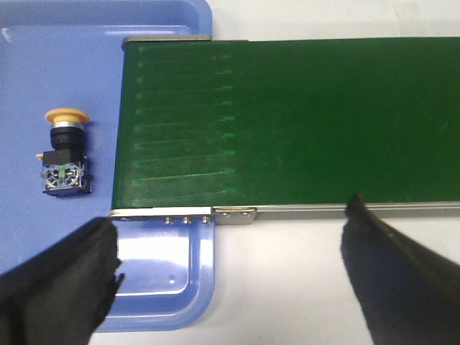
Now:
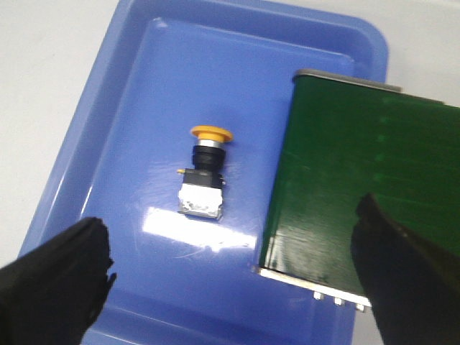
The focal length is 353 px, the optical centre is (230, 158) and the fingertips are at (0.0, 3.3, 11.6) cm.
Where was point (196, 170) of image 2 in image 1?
[55, 151]
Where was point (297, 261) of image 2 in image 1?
[147, 196]
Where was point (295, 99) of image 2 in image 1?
[125, 64]
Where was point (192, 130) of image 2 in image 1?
[46, 116]
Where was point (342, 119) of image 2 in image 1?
[167, 71]
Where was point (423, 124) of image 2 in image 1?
[234, 60]
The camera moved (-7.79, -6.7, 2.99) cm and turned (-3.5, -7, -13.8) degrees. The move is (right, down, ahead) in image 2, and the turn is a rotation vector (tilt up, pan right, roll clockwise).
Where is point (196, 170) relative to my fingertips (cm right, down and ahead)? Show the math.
Match in image 1: (55, 151)
Lens distortion: small
Corrected for the turn = (55, 151) rotated by (3.5, 7, 13.8) degrees = (113, 96)
Shift in x = 113 − 196 = -83 px
Pixels from centre = 113 − 230 = -117 px
Depth = (focal length × move right − pixels from centre × move ahead) ÷ shift = (353 × (-7.79) − (-117) × 2.99) ÷ (-83) = (-2749.87 − (-349.83)) ÷ (-83) = -2400.04 ÷ (-83) = 28.9 cm
Right of the camera = (x − centre x) × depth ÷ focal length = (196 − 230) × 28.9 ÷ 353 = -2.8 cm
Down from the camera = (y − centre y) × depth ÷ focal length = (170 − 158) × 28.9 ÷ 353 = 1.0 cm
Offset = (right, down, depth) − fingertips = (-2.8, 1.0, 28.9) − (0.0, 3.3, 11.6) = (-2.8, -2.3, 17.3) cm
Between the fingers? no
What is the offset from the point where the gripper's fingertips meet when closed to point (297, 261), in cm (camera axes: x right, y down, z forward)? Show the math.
Match in image 1: (147, 196)
Lens distortion: small
Corrected for the turn = (147, 196) rotated by (3.5, 7, 13.8) degrees = (187, 159)
Shift in x = 187 − 297 = -110 px
Pixels from centre = 187 − 230 = -43 px
Depth = (focal length × move right − pixels from centre × move ahead) ÷ shift = (353 × (-7.79) − (-43) × 2.99) ÷ (-110) = (-2749.87 − (-128.57)) ÷ (-110) = -2621.3 ÷ (-110) = 23.8 cm
Right of the camera = (x − centre x) × depth ÷ focal length = (297 − 230) × 23.8 ÷ 353 = 4.5 cm
Down from the camera = (y − centre y) × depth ÷ focal length = (261 − 158) × 23.8 ÷ 353 = 6.9 cm
Offset = (right, down, depth) − fingertips = (4.5, 6.9, 23.8) − (0.0, 3.3, 11.6) = (4.5, 3.6, 12.2) cm
Between the fingers? no
